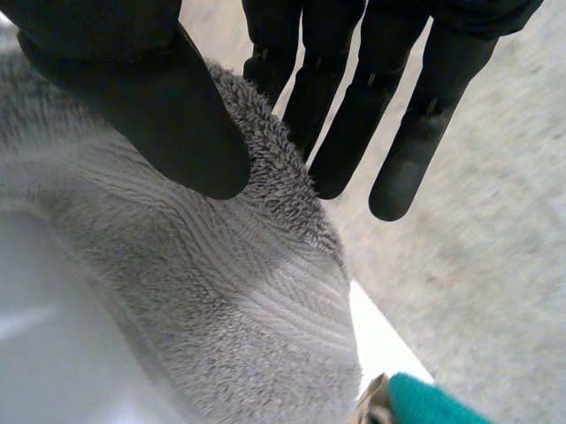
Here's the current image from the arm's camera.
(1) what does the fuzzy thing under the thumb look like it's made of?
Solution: It looks like soft, looped terry fabric.
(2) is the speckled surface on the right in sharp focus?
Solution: No, it's blurry.
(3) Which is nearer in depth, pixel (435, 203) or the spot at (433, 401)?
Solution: The spot at (433, 401)
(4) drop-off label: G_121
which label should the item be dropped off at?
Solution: It should go to G_121.
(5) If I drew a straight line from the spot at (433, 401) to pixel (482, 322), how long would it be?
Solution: 300 mm
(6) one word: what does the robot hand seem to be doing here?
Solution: Grasping
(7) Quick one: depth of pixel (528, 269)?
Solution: 514 mm
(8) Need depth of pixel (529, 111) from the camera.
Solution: 486 mm
